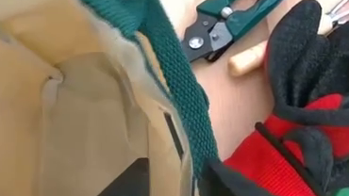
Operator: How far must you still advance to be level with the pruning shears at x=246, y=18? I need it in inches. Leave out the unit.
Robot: 6.8
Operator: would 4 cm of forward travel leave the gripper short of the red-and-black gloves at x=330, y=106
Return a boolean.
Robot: true
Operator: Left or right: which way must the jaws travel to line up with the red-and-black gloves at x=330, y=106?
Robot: right
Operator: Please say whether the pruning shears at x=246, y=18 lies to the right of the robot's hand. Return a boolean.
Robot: true
